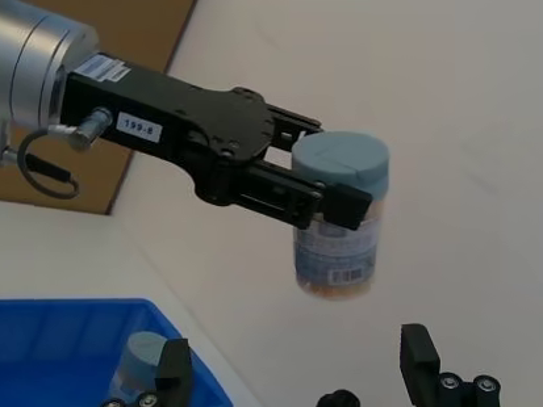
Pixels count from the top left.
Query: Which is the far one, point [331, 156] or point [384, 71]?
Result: Point [384, 71].
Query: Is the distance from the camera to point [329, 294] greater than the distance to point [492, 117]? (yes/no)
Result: No.
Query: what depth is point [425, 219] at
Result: 512mm.
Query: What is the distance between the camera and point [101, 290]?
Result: 702mm.
